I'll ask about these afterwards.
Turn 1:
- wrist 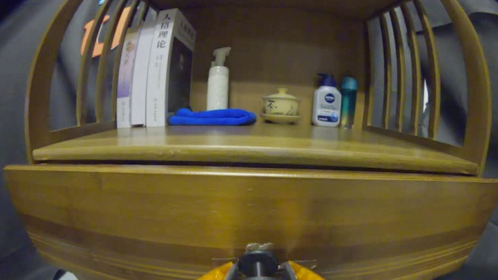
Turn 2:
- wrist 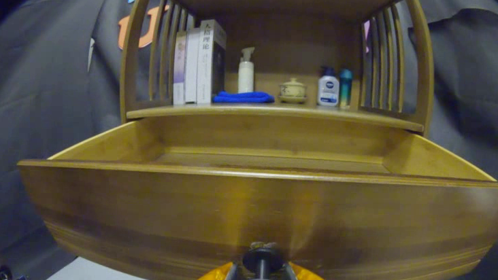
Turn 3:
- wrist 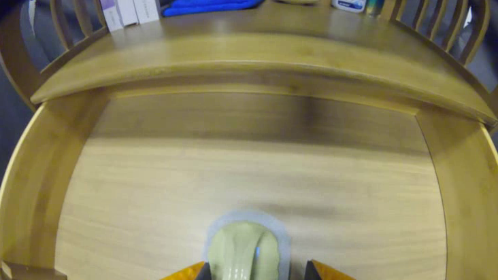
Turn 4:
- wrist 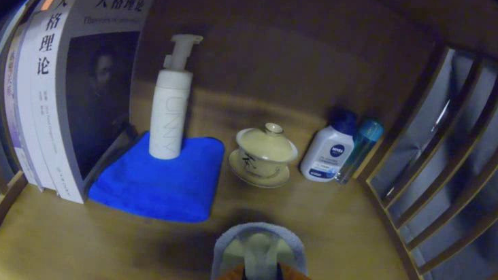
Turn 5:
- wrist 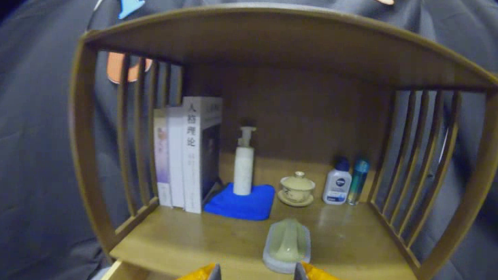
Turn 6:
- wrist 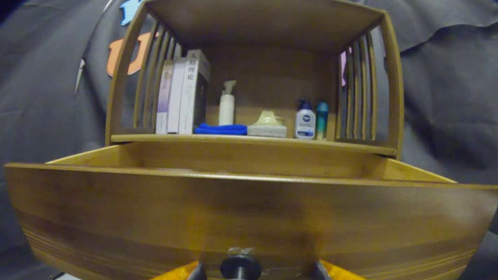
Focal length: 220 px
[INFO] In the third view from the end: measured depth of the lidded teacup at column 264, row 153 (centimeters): 25.0
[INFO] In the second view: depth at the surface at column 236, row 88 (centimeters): 66.9
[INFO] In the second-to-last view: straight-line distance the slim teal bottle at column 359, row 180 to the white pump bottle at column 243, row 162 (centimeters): 29.7
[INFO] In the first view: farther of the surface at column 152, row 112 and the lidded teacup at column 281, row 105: lidded teacup at column 281, row 105
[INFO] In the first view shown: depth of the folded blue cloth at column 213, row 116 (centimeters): 36.4
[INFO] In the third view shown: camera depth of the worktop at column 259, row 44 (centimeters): 16.5
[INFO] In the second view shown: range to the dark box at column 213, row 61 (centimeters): 52.2
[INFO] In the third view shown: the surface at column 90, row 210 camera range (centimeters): 19.2
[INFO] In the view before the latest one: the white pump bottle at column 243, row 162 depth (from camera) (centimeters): 51.1
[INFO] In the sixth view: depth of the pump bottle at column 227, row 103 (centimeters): 64.9
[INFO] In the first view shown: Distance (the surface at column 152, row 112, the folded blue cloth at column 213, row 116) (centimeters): 10.8
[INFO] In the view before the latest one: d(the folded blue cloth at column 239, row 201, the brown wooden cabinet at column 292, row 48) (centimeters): 36.7
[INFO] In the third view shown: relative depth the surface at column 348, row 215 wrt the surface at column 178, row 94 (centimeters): -11.8
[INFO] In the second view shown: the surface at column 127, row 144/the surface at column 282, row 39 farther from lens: surface at column 282, row 39
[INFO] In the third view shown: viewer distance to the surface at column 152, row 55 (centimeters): 16.8
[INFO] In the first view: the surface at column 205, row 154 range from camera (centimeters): 15.1
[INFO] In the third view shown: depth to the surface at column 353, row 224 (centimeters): 17.7
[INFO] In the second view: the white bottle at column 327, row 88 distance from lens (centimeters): 59.3
